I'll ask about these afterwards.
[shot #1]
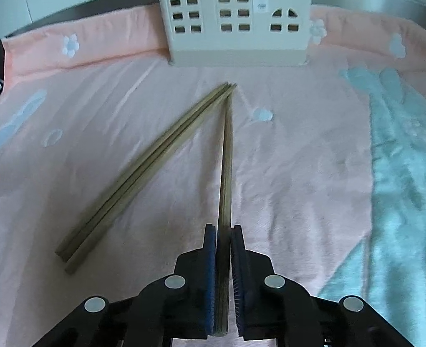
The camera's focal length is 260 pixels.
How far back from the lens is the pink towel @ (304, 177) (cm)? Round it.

Approx. 18 cm

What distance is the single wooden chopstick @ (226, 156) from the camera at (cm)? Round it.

Approx. 19 cm

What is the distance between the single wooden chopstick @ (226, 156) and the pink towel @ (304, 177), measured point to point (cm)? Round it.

Approx. 6 cm

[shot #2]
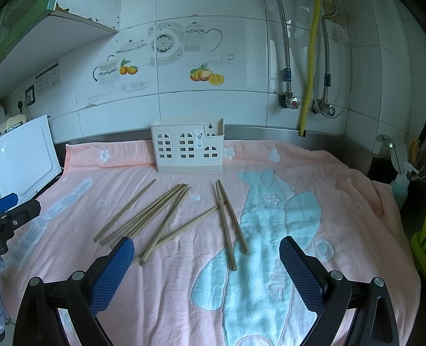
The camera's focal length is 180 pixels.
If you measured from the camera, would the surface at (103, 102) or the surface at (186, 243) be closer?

The surface at (186, 243)

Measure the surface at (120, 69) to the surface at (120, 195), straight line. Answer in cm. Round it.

Approx. 40 cm

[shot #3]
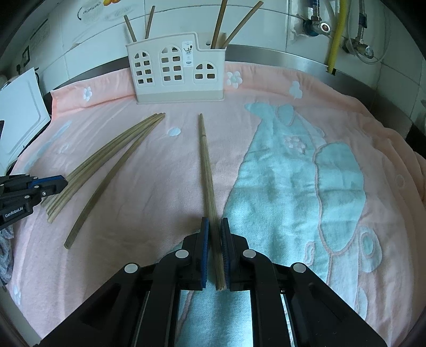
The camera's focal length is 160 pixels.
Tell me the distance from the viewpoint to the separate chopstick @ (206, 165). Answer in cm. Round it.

Approx. 17 cm

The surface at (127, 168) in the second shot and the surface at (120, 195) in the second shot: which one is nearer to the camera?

The surface at (120, 195) in the second shot

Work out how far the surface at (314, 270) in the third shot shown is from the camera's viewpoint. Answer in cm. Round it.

Approx. 10 cm

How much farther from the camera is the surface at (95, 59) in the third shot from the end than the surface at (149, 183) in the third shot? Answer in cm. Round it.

22 cm

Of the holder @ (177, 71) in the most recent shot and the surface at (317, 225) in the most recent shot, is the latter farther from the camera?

No

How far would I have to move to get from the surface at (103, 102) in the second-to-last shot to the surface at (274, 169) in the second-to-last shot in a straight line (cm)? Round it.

Approx. 60 cm

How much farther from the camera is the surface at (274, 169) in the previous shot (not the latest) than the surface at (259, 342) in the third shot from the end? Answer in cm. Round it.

42 cm

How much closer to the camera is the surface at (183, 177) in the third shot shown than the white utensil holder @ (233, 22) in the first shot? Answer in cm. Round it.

11 cm

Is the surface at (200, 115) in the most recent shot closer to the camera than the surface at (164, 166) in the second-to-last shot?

Yes

